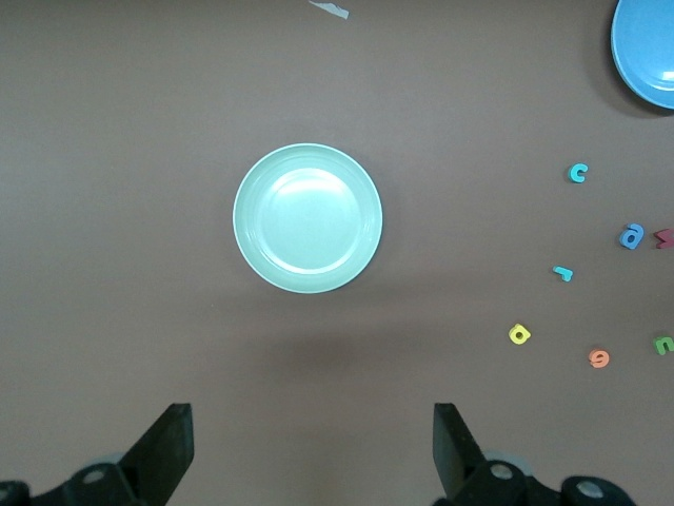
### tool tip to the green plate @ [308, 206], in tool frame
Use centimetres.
3.4 left / 9.7 up / 39.8 forward

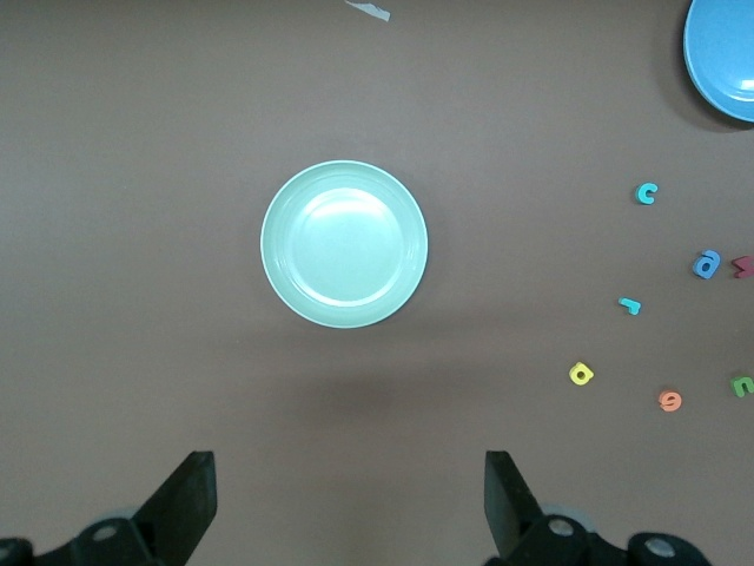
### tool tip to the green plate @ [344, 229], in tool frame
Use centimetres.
3.4 left / 9.9 up / 39.8 forward

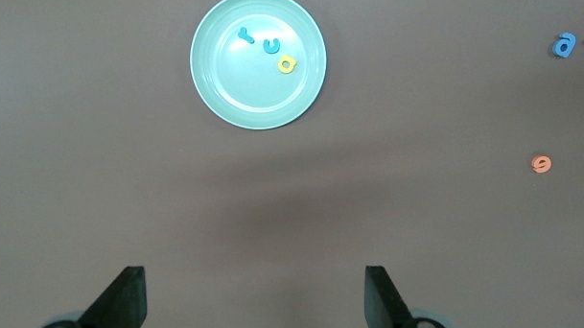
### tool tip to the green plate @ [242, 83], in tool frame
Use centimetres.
4.7 left / 10.2 up / 40.6 forward

